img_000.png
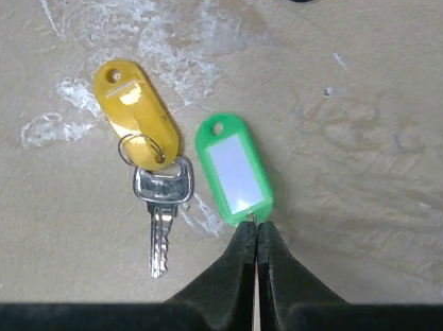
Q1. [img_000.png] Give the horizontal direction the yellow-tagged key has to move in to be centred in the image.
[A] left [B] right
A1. [B]

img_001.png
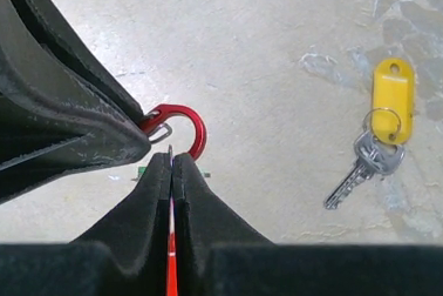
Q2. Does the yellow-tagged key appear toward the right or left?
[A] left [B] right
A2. [B]

